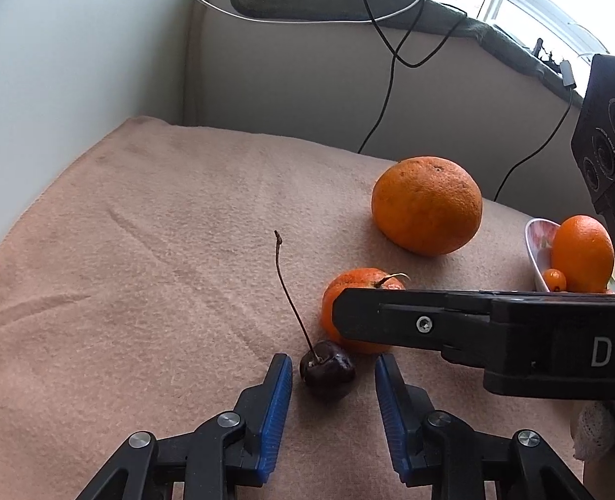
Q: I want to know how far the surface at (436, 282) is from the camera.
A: 0.175 metres
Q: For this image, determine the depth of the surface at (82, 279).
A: 0.127 metres
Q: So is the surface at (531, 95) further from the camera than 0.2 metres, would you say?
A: yes
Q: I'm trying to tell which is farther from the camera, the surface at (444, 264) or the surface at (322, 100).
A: the surface at (322, 100)
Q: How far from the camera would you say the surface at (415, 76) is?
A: 0.325 metres
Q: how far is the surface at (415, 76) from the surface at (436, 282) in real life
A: 0.292 metres
